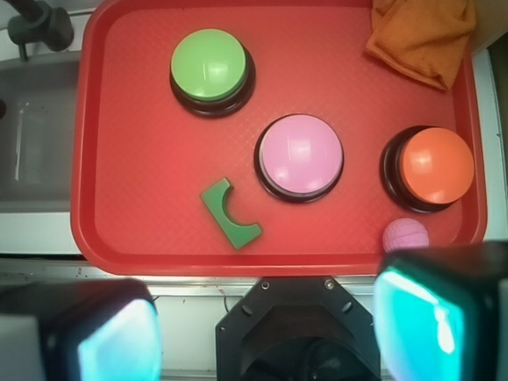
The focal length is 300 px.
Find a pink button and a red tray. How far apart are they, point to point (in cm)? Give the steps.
Pink button: at (301, 156), depth ≈ 25.9 cm
Red tray: at (117, 230), depth ≈ 28.5 cm
Gap across the image ≈ 19.1 cm
Depth gap = 28.5 − 25.9 = 2.6 cm
Straight-line distance = √(gap across the image² + depth gap²) = √(19.1² + 2.6²) = 19.3 cm
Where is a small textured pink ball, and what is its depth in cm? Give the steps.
Location: (406, 236)
Edge pixels: (382, 237), (427, 230)
Apparent size = √((427 − 382)² + (237 − 230)²) = 46 px
Physical size ≈ 4.3 cm
Distance from the camera = focal length × physical size / apparent size = 300 × 4.3 / 46 = 28.0 cm
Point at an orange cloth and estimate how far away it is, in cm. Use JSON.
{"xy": [424, 28], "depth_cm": 27.5}
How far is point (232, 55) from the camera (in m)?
0.267
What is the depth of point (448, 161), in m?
0.261
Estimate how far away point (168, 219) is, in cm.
28.7
